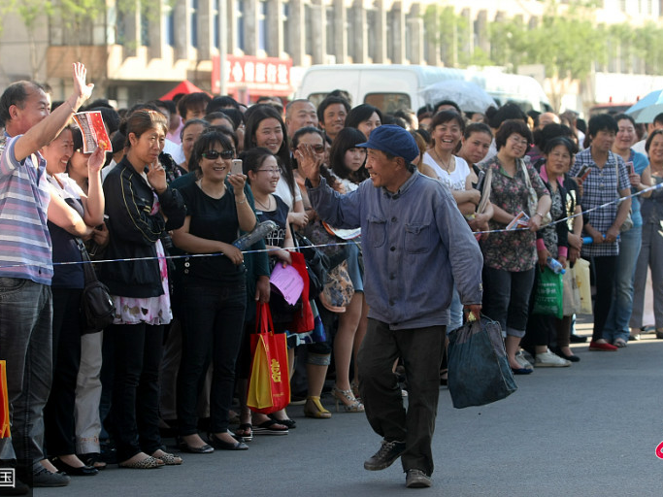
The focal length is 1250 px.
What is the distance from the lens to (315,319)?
359 inches

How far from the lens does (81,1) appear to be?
3950 centimetres

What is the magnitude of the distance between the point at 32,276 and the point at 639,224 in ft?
25.5

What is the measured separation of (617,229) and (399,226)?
5.61m

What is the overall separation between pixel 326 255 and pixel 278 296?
66cm

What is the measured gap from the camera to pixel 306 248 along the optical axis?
354 inches

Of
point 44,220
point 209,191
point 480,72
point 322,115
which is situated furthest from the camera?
point 480,72

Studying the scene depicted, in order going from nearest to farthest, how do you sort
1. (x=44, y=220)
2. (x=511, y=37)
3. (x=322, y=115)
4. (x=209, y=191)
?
(x=44, y=220) → (x=209, y=191) → (x=322, y=115) → (x=511, y=37)

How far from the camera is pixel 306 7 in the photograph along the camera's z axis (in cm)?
5218

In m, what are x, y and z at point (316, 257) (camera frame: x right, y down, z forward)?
(-0.11, 0.07, 9.07)

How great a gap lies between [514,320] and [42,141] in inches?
226

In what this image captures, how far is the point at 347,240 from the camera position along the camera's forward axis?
30.9 feet

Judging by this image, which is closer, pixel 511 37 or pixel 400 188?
pixel 400 188

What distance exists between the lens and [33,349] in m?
6.93

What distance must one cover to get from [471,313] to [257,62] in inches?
1494

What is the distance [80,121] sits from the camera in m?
6.90

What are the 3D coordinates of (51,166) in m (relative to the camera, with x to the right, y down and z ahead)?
(-1.64, -0.48, 7.29)

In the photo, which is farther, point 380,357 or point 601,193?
point 601,193

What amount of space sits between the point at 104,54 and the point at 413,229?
36.2 m

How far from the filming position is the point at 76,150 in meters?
7.77

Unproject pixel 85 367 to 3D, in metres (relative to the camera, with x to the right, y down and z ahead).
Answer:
(-1.48, 0.72, 7.51)

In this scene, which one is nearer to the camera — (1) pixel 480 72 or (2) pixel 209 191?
(2) pixel 209 191

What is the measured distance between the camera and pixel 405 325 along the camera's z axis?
7.16 meters
